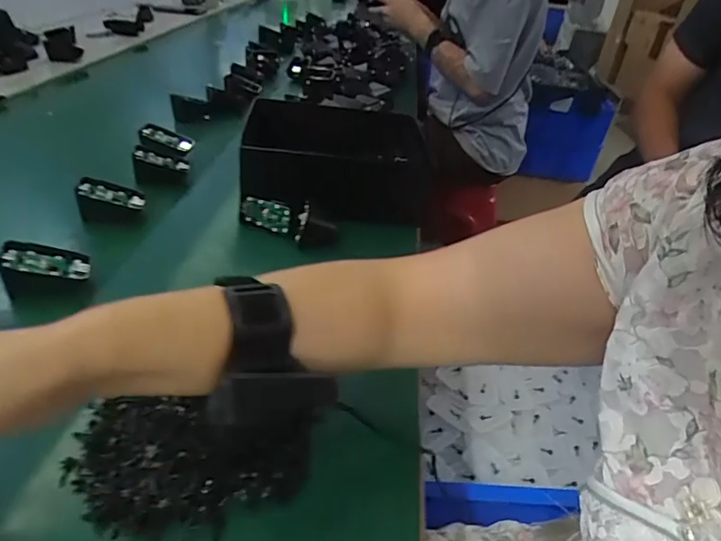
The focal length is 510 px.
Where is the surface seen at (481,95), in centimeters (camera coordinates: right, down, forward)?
(25.2, -36.3, 105.0)

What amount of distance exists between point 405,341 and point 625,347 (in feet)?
0.428

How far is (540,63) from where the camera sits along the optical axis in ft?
4.870

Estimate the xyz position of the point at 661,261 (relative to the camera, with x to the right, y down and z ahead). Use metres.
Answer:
(0.131, -0.004, 0.218)

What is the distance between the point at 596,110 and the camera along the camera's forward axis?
4.523ft

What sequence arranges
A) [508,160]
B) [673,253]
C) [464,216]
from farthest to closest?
[464,216] > [508,160] > [673,253]

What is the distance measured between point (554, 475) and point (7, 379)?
0.630m

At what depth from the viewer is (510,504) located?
1.779ft

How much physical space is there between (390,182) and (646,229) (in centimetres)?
80.6

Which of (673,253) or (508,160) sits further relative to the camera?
(508,160)

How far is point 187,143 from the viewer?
2.329 feet

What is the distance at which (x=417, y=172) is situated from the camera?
40.68 inches

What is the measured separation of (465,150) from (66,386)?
1125 mm

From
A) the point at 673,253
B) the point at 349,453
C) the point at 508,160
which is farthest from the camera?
the point at 508,160

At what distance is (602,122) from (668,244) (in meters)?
1.398

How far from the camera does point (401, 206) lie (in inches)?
43.55

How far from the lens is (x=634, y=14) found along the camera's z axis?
7.643ft

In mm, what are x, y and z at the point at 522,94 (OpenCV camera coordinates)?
(363, -394, 1133)

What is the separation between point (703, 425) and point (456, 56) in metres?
0.950

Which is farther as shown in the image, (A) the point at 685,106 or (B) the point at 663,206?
(A) the point at 685,106

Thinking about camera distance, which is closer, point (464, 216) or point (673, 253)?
point (673, 253)

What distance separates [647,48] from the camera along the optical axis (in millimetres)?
2376

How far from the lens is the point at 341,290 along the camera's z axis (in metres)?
0.319
